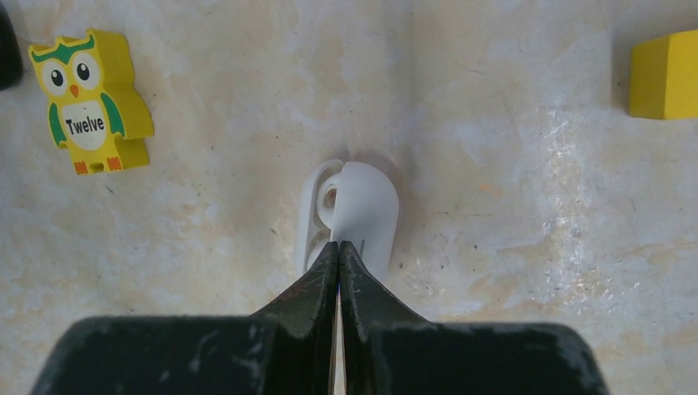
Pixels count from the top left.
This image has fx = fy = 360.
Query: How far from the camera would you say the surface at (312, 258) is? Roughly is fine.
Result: Approximately 166 millimetres.
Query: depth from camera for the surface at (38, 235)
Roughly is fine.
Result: Depth: 249 millimetres.
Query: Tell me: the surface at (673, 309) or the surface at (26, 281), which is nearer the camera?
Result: It looks like the surface at (673, 309) is nearer.
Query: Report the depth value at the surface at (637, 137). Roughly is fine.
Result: Looks like 132 millimetres.
